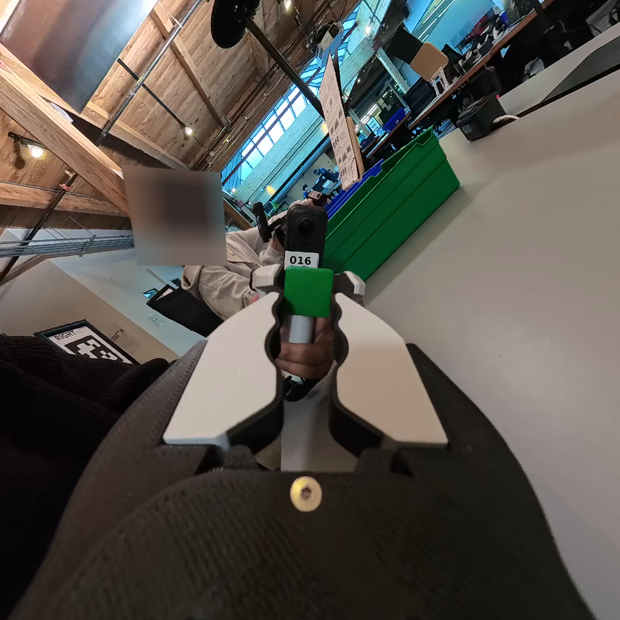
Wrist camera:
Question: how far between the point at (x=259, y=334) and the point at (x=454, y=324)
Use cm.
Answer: 19.1

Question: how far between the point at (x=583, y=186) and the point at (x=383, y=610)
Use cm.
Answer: 32.6

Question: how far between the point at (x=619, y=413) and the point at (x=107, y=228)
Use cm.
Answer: 602.7

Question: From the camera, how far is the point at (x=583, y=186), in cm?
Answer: 22.6

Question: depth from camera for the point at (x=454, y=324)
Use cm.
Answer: 22.7

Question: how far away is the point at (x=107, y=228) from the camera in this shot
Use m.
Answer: 4.643

